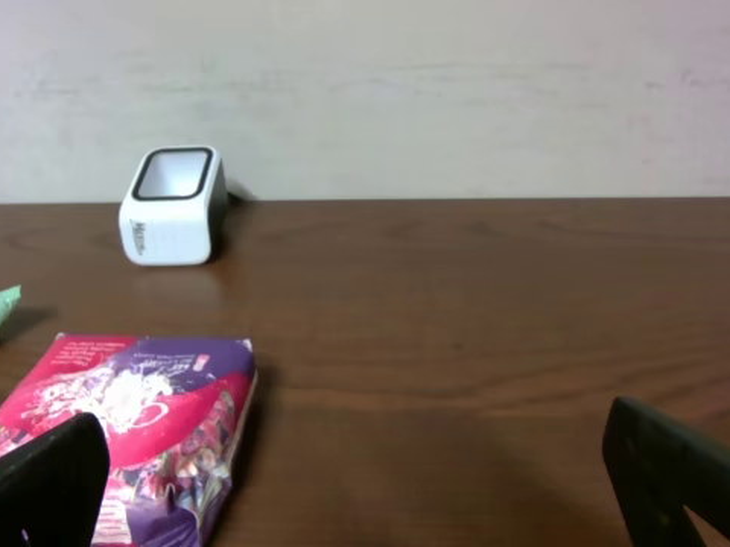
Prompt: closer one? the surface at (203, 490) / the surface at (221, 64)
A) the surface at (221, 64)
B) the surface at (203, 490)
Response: B) the surface at (203, 490)

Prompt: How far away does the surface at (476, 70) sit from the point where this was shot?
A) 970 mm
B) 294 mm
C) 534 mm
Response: C) 534 mm

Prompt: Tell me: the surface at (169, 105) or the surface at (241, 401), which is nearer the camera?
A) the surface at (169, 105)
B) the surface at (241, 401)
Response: B) the surface at (241, 401)

